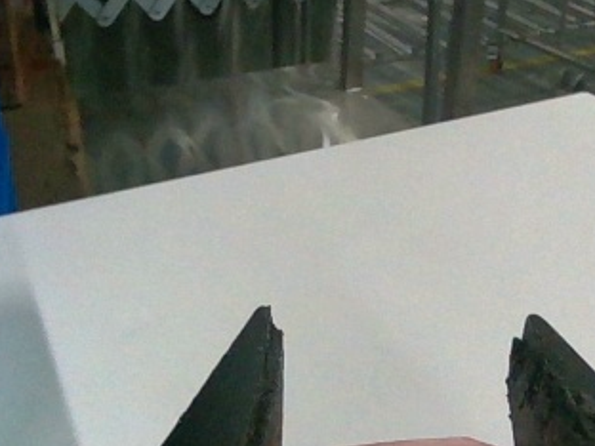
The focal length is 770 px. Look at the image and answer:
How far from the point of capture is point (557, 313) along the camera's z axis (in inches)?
21.78

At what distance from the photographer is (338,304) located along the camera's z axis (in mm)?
562

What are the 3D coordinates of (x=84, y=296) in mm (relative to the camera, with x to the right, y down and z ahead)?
(-152, 52, 558)

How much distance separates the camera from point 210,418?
7.9cm

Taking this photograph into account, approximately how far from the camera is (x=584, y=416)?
0.262 feet

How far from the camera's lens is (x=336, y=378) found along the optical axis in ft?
1.616

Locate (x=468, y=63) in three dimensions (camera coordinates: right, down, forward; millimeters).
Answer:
(277, -259, 1226)

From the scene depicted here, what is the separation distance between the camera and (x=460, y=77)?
1.233 m

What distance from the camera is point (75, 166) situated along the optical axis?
1.153m

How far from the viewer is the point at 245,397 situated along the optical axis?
0.081 m

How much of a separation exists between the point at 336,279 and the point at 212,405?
51.0 cm

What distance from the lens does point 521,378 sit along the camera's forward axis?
0.312ft

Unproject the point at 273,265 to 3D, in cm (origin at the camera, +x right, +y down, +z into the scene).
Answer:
(-1.9, 3.3, 60.2)

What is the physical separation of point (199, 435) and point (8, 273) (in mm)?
541
